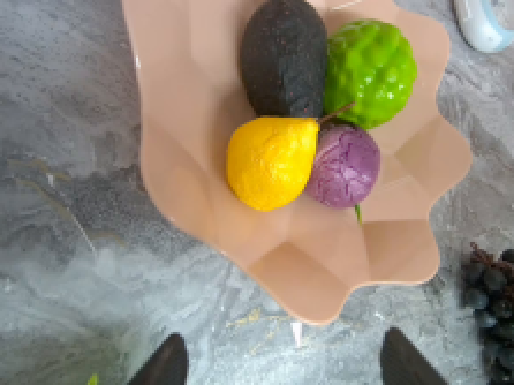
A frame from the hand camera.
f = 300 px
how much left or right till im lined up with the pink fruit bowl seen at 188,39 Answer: 5.5 cm left
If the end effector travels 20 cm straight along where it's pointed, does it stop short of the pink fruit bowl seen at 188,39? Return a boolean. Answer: false
